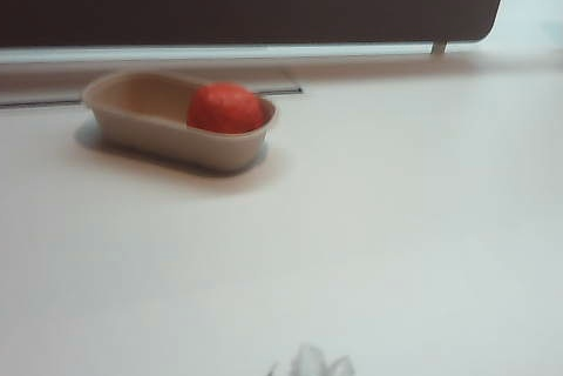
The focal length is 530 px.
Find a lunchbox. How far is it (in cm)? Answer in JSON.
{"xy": [129, 115], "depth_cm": 49.1}
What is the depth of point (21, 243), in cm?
39.6
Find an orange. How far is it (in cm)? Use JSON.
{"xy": [225, 108], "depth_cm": 49.6}
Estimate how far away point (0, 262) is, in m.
0.38
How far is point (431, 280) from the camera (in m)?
0.42
